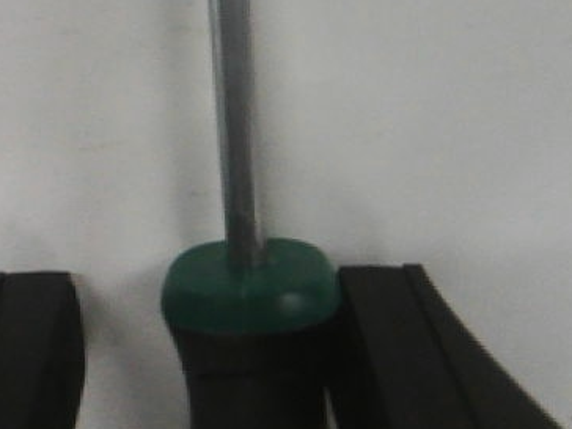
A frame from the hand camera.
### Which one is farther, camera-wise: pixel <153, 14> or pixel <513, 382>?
Pixel <153, 14>

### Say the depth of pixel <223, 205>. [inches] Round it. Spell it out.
Four inches

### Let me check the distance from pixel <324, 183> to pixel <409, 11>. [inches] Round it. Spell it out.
One inch

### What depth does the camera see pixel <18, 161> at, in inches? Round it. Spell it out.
Five inches

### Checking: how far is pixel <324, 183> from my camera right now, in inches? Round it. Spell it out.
Five inches

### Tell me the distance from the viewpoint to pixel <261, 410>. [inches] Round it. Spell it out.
Four inches

